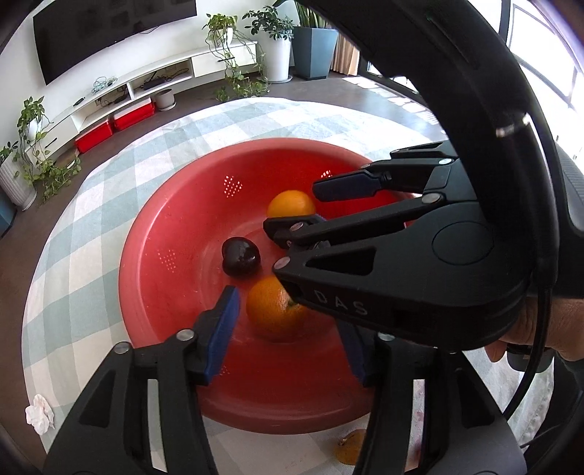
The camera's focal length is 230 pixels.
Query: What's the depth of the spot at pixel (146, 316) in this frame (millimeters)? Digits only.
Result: 94
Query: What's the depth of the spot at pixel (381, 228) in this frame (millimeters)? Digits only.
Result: 78
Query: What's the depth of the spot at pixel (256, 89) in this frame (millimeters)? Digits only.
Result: 1474
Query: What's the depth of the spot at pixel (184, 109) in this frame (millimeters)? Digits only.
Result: 1417
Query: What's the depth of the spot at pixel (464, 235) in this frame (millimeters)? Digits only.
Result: 43
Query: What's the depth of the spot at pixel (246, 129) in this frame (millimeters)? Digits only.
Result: 293
